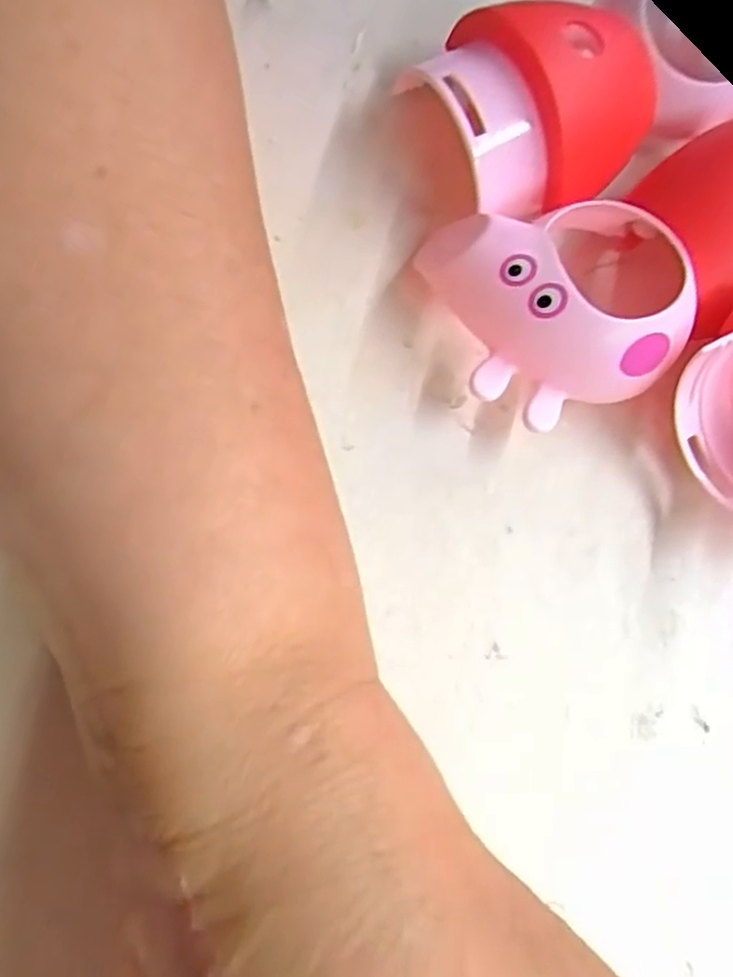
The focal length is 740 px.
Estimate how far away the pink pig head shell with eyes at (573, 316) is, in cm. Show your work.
Endpoints: (420, 277), (695, 277)
True size ≈ 6.1 cm
Apparent size = 695 − 420 = 275 px
Distance = focal length × true size / apparent size = 740 × 6.1 / 275 = 16.4 cm
